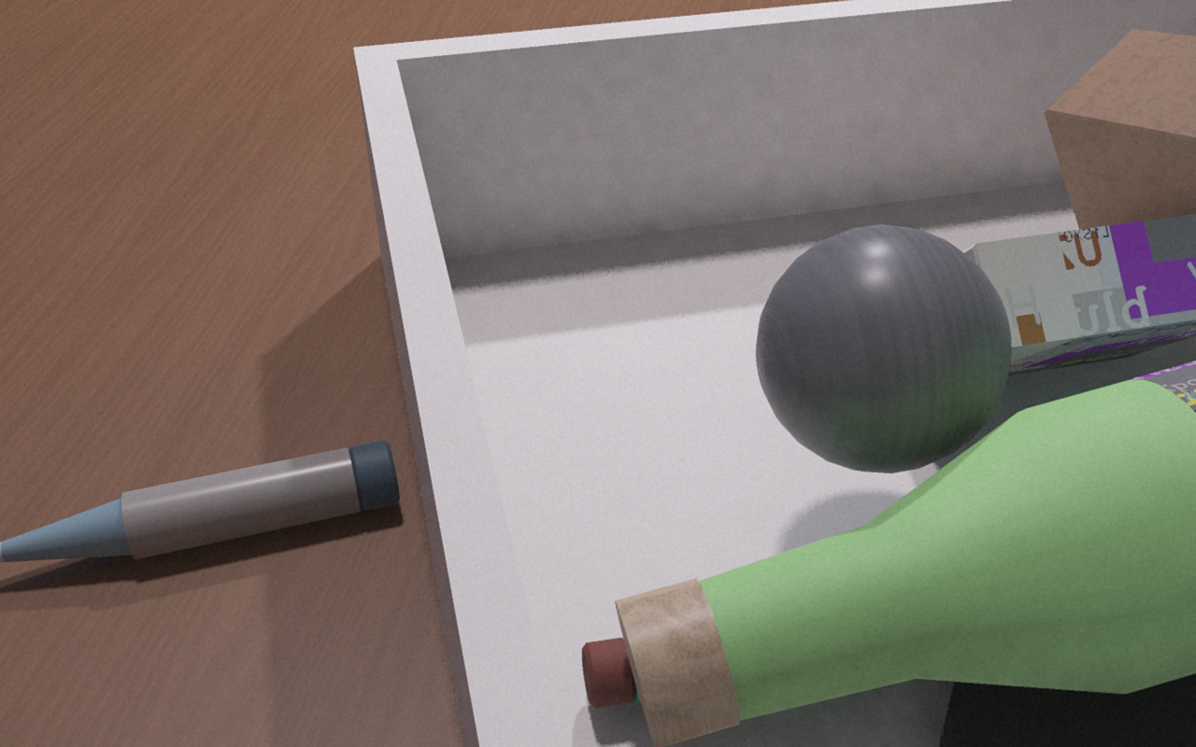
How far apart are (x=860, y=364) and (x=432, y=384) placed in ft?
0.290

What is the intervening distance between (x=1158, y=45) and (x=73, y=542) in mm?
316

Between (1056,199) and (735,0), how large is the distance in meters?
0.216

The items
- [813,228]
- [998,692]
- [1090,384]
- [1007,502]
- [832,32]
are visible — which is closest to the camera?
[1007,502]

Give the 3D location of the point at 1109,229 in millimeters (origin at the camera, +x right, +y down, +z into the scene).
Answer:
(123, -35, 297)

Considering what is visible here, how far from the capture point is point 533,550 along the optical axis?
31.0 centimetres

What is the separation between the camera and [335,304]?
39.9 centimetres

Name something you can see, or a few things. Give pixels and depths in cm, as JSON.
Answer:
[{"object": "ball", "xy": [883, 348], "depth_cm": 25.5}]

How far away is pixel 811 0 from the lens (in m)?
0.596

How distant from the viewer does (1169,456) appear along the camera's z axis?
23.0 centimetres

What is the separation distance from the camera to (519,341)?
0.378 m

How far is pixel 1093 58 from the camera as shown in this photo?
42.4cm

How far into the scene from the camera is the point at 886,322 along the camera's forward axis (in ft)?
0.838

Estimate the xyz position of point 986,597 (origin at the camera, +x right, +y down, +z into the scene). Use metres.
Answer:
(0.073, 0.042, 0.231)

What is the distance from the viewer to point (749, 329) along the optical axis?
1.256 ft

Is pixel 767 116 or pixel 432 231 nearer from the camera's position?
pixel 432 231

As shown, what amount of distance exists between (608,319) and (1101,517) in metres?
0.188
